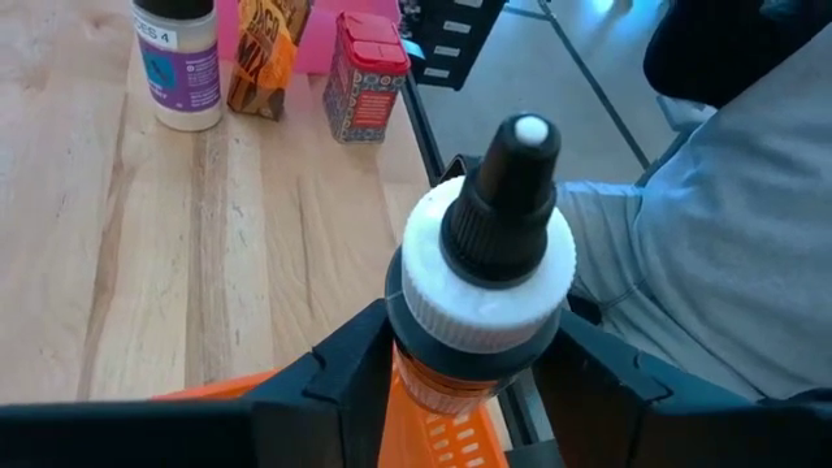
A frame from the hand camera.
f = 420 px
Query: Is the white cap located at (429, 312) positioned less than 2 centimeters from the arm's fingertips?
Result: no
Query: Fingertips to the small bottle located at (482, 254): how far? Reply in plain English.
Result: Straight-line range from the fingertips to the small bottle located at (482, 254): 4.5 centimeters.
